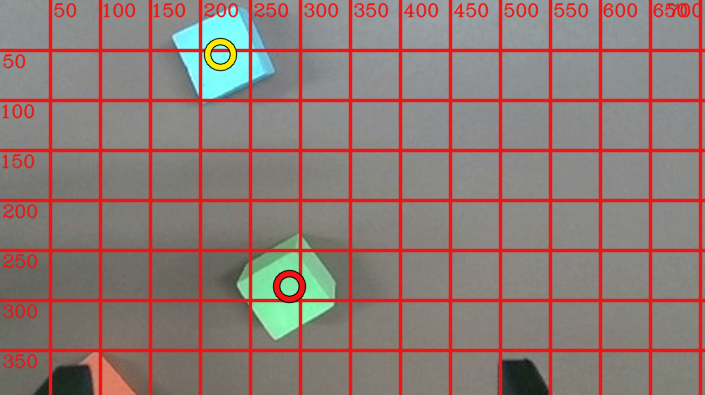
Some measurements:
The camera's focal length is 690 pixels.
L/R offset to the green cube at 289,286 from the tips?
left: 3.1 cm

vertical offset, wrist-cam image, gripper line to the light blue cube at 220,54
up: 6.8 cm

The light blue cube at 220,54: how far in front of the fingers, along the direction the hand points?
roughly 40.7 cm

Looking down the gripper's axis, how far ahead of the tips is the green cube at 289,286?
roughly 40.2 cm

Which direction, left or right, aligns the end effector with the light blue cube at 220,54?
left

